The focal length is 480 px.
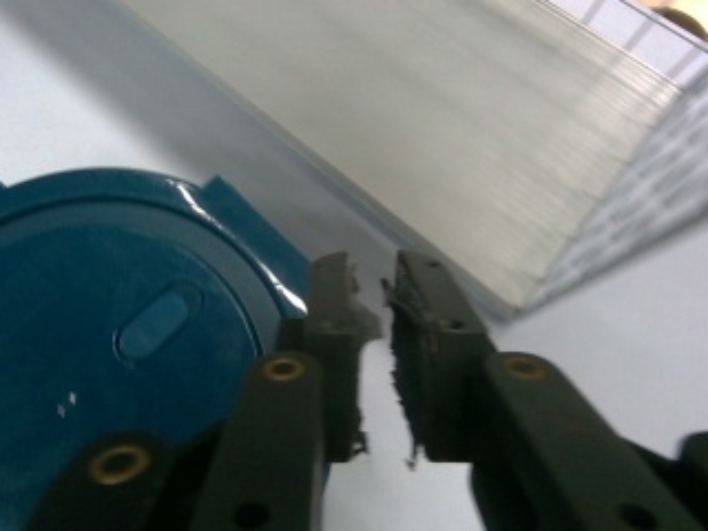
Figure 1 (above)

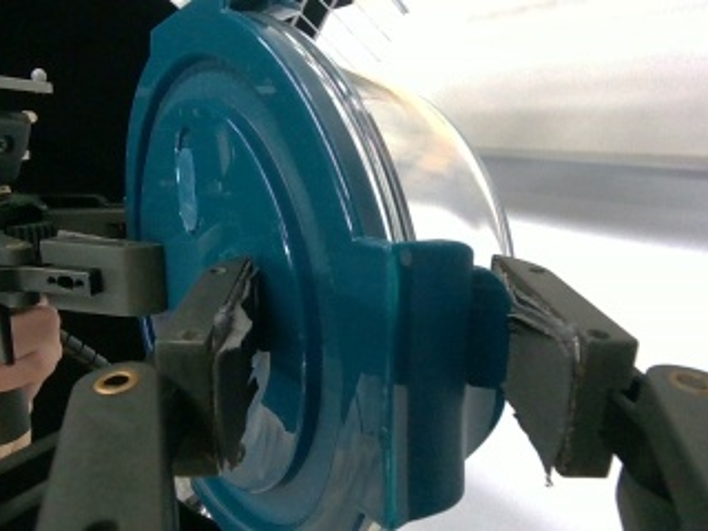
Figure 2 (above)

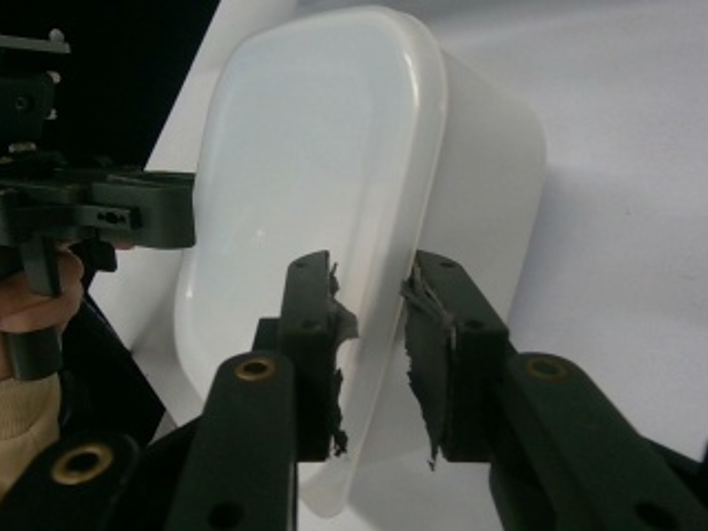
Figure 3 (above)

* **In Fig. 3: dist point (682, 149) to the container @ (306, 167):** 0.107 meters
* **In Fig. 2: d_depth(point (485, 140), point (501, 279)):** 0.268 meters
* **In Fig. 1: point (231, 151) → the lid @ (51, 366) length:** 0.138 meters
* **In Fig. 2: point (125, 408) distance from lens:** 0.059 meters
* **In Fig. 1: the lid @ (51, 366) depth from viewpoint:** 0.130 meters
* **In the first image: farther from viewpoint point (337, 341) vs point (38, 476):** Point (38, 476)
